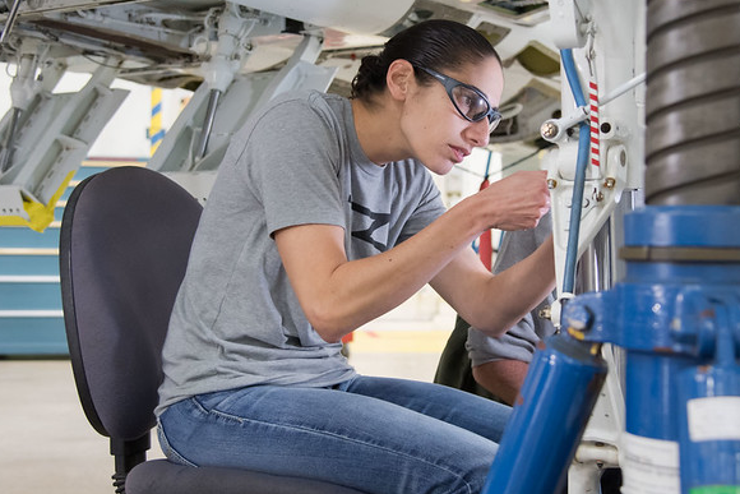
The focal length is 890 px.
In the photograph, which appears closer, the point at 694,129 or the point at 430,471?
the point at 694,129

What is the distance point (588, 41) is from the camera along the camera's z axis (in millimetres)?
1138

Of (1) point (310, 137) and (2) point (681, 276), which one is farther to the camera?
(1) point (310, 137)

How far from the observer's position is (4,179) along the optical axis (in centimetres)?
395

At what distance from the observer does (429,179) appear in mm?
1683

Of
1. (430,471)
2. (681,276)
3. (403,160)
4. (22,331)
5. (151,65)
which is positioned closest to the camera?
(681,276)

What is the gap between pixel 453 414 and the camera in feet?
4.79

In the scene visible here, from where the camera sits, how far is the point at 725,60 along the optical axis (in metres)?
0.60

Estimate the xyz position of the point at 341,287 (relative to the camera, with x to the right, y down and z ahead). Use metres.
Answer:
(-0.04, 0.05, 1.18)

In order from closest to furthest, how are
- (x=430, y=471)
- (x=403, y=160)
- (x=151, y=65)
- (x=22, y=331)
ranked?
(x=430, y=471) → (x=403, y=160) → (x=151, y=65) → (x=22, y=331)

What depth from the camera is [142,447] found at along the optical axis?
1489 millimetres

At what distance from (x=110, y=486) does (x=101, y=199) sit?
2044 mm

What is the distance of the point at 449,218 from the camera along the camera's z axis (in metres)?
1.17

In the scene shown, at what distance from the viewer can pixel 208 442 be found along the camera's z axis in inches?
49.2

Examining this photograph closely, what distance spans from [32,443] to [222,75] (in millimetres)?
1784

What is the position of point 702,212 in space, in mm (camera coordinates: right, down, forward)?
(217, -23, 582)

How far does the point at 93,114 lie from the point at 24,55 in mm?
472

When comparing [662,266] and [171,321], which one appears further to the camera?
[171,321]

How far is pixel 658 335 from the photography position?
0.57m

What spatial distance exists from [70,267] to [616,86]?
2.77 ft

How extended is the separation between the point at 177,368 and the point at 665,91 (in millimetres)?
935

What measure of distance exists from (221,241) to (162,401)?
0.84 ft

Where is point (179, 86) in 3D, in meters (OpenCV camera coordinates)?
(-1.08, -0.91, 5.06)
